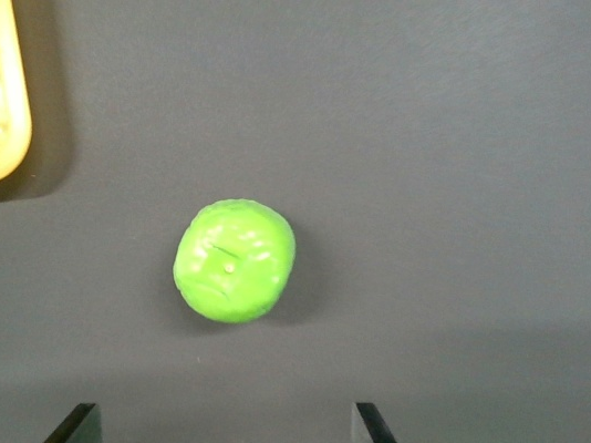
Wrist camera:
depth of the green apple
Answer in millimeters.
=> 230 mm.
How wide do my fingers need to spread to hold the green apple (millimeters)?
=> 64 mm.
